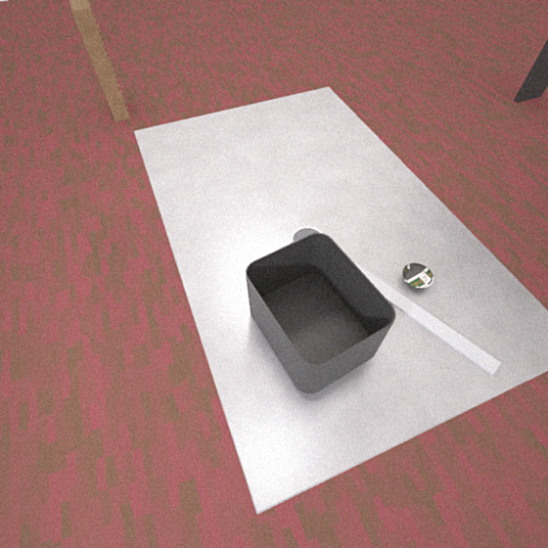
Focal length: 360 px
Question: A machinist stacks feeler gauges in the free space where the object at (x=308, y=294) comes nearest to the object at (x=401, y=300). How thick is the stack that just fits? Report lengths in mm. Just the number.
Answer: 44

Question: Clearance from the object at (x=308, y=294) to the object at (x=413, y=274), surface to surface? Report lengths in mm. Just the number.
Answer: 117

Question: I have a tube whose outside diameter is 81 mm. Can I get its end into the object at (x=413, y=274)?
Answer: No.

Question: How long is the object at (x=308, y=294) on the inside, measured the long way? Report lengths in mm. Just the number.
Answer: 188

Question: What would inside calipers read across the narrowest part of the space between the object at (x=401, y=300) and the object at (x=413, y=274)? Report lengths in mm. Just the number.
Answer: 24

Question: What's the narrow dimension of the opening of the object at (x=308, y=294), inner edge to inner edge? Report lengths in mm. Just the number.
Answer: 149

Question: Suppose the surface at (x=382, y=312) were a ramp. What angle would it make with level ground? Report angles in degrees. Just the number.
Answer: 90

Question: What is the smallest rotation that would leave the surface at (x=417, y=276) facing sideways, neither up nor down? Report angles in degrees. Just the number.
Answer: 89

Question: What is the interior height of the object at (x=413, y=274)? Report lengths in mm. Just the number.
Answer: 11

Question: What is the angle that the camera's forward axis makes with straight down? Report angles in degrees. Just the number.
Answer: 35

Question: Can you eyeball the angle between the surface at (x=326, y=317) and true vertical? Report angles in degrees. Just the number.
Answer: 90

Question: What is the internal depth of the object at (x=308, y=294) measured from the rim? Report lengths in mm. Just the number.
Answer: 111

